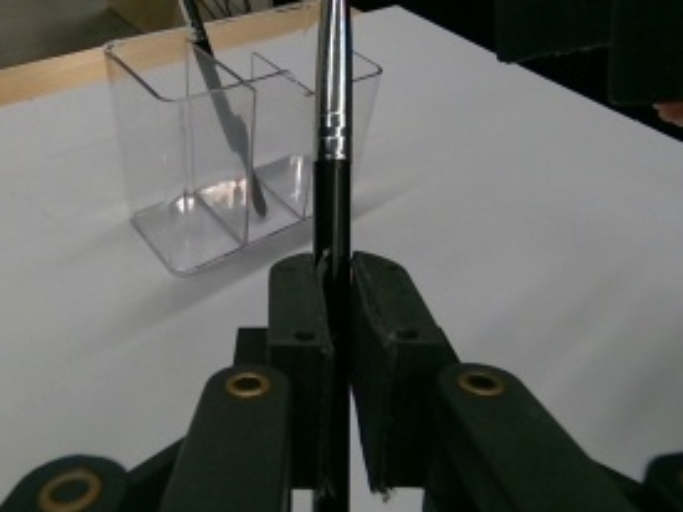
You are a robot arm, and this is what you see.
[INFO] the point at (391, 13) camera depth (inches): 23.1
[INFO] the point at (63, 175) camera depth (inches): 12.3
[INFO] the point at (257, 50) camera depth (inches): 11.4
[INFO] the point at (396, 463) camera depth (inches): 3.1
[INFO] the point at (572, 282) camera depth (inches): 12.6
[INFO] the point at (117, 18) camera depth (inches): 71.7
